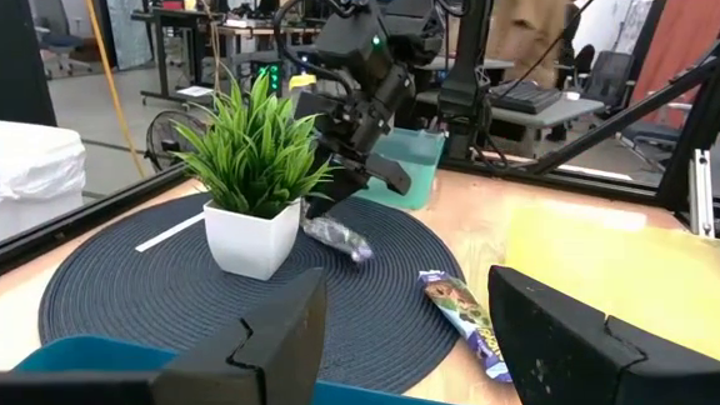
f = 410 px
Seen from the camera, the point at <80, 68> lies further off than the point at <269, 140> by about 4.32 meters.
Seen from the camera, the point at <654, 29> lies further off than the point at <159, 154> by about 1.27 meters.
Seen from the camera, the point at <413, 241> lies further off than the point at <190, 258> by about 0.08 meters.
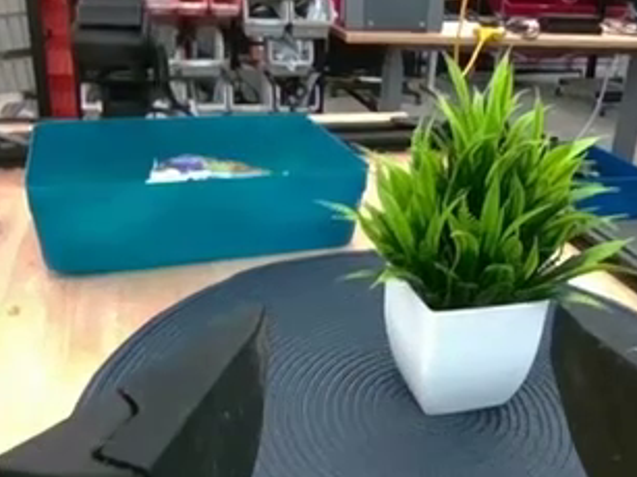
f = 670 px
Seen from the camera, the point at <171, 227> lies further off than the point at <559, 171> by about 0.17 meters.
